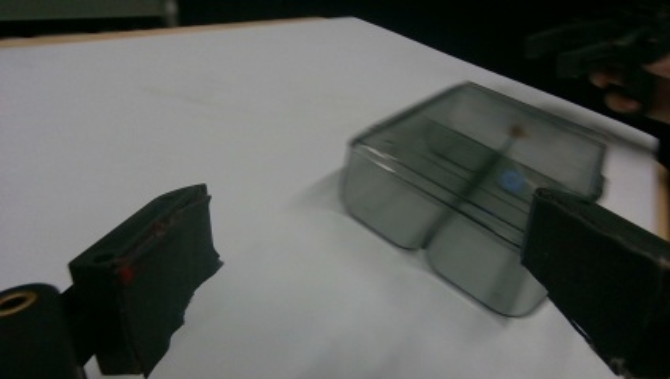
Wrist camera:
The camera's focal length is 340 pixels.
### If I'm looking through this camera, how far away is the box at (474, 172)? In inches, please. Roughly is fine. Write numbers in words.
Eleven inches.

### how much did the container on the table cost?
can't tell from the photo

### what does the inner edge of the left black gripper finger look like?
it looks rough and jagged, as if it's torn.

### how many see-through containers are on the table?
there's just one see-through container.

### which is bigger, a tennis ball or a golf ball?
a tennis ball

